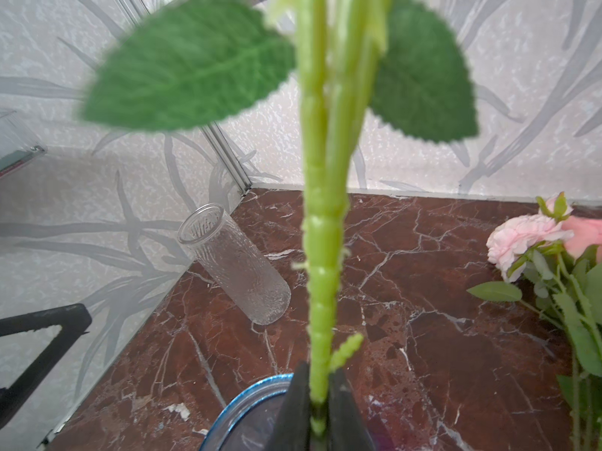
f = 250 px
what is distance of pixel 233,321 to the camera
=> 46.7 cm
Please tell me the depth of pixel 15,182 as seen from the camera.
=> 45.7 cm
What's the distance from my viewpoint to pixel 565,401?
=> 24.0 cm
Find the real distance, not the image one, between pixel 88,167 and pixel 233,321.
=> 40.5 cm
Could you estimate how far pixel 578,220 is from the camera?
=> 27.1 cm
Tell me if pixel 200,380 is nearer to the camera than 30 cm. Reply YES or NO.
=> NO
